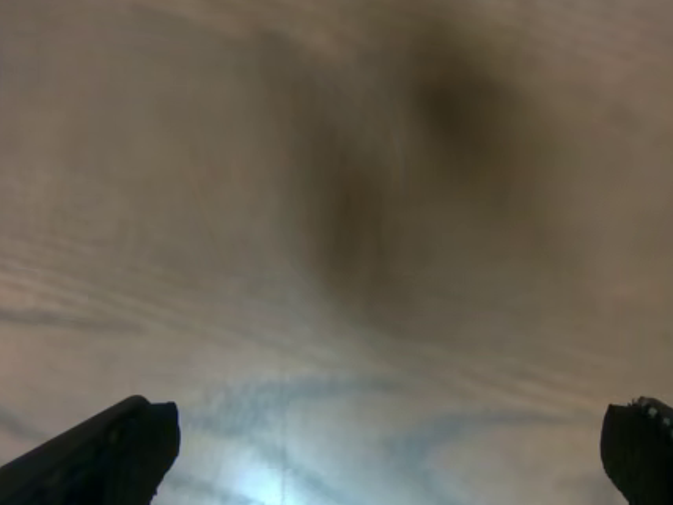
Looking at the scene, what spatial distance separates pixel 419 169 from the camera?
0.977 ft

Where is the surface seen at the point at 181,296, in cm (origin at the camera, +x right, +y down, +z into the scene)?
(-8.4, 2.4, 29.1)

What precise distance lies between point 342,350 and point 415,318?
0.04 m

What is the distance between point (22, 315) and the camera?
293 millimetres

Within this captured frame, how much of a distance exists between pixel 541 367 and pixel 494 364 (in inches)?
1.08

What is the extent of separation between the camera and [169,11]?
31.7cm

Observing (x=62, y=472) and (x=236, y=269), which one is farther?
(x=236, y=269)

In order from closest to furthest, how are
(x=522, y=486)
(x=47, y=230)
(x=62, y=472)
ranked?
(x=62, y=472) < (x=522, y=486) < (x=47, y=230)

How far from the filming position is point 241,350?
0.29 m

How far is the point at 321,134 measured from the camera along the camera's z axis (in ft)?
0.99

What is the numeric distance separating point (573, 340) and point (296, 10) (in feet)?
0.84

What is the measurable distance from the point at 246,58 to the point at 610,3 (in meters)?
0.23

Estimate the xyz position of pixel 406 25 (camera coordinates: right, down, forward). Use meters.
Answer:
(0.043, -0.140, 0.311)

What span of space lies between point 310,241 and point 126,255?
101 mm

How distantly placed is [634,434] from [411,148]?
23.3 cm

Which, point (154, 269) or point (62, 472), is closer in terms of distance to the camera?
point (62, 472)

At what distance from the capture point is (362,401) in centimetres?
28.0

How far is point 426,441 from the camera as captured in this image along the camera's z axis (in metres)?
0.28

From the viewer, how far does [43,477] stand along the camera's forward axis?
0.07 meters

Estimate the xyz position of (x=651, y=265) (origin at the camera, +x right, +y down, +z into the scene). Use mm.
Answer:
(188, 8, 285)

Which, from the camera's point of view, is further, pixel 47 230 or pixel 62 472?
pixel 47 230

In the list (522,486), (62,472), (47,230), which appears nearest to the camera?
(62,472)

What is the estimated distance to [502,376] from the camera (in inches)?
10.98
